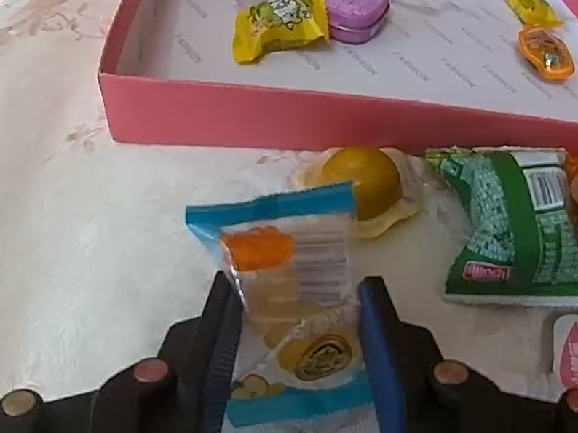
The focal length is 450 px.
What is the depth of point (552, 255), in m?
0.11
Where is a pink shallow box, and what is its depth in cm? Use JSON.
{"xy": [445, 74], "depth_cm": 20.8}
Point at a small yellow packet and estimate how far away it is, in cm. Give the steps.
Position in the image: (287, 22)
Edge pixels: (232, 39), (326, 10)
Size in pixels = sqrt((326 - 232)^2 + (39 - 10)^2) = 98 px
Real size: about 4.4 cm
Distance = focal length * real size / size in pixels = 450 * 4.4 / 98 = 20.2 cm
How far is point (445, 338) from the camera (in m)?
0.13
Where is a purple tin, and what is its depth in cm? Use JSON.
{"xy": [356, 2], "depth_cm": 20.3}
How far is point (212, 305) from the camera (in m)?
0.10
